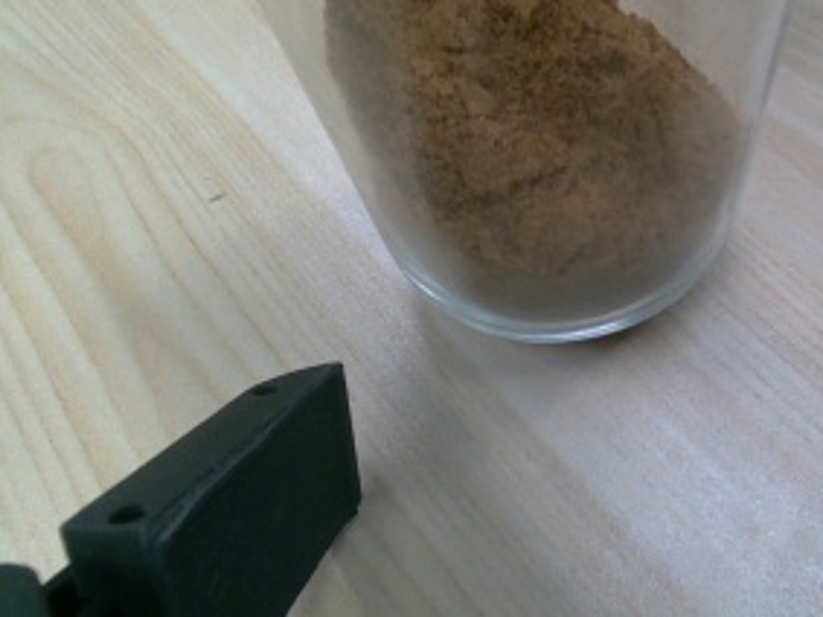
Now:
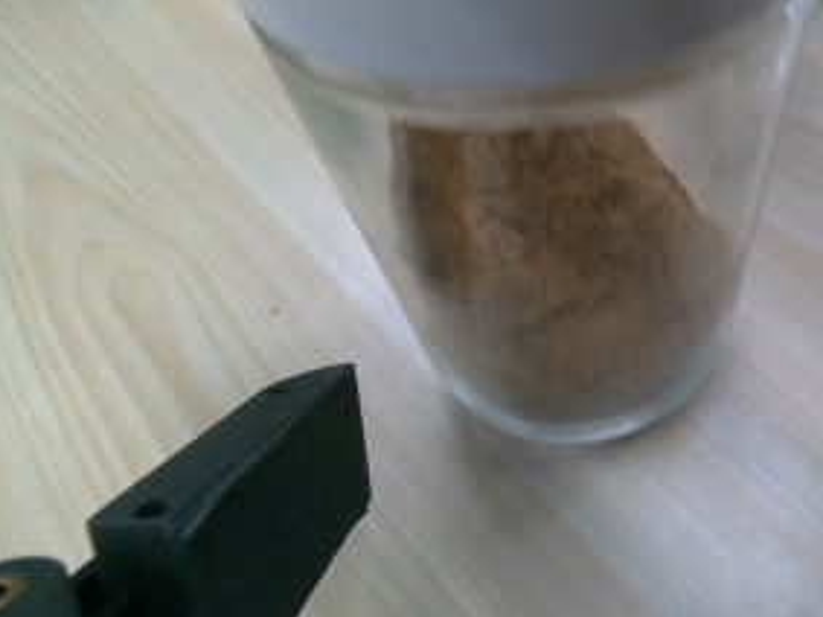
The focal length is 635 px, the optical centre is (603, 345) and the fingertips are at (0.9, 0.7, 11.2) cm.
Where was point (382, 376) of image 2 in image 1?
[337, 272]
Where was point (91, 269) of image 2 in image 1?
[7, 145]
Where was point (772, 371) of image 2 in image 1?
[776, 277]
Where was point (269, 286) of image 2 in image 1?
[211, 169]
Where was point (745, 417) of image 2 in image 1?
[745, 326]
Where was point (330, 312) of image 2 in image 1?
[280, 200]
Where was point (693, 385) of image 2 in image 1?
[686, 286]
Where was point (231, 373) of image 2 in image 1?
[164, 263]
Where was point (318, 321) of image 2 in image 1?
[266, 209]
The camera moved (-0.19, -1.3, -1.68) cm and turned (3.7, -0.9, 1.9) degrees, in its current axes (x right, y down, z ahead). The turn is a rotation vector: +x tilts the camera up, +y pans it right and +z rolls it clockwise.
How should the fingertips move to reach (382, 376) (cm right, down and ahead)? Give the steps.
In image 1: (337, 272)
Lens distortion: small
With the camera's turn undone = (337, 272) rotated by (-3.7, 0.9, -1.9) degrees = (348, 322)
Disparity in y = 322 - 376 = -54 px
Pixels from centre = 322 - 345 = -23 px
Depth = (focal length × move down - pixels from centre × move ahead) / disparity = (635 × (-1.3) - (-23) × (-1.68)) / (-54) = (-825.5 - 38.64) / (-54) = -864.14 / (-54) = 16.0 cm
Right of the camera = (x - centre x) × depth / focal length = (382 - 603) × 16.0 / 635 = -5.6 cm
Down from the camera = (y - centre y) × depth / focal length = (376 - 345) × 16.0 / 635 = 0.8 cm
From the fingertips = (right, down, depth) - fingertips = (-5.6, 0.8, 16.0) - (0.9, 0.7, 11.2) = (-6.5, 0.1, 4.8) cm
Between the fingers? no
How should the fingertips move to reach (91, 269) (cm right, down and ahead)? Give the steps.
In image 1: (7, 145)
Lens distortion: small
With the camera's turn undone = (7, 145) rotated by (-3.7, 0.9, -1.9) degrees = (30, 211)
Disparity in x = 30 - 91 = -61 px
Pixels from centre = 30 - 603 = -573 px
Depth = (focal length × move right - pixels from centre × move ahead) / disparity = (635 × (-0.19) - (-573) × (-1.68)) / (-61) = (-120.65 - 962.64) / (-61) = -1083.29 / (-61) = 17.8 cm
Right of the camera ≈ -14.6 cm
Down from the camera ≈ -2.2 cm
From the fingertips = (right, down, depth) - fingertips = (-14.6, -2.2, 17.8) - (0.9, 0.7, 11.2) = (-15.5, -2.9, 6.6) cm
Between the fingers? no
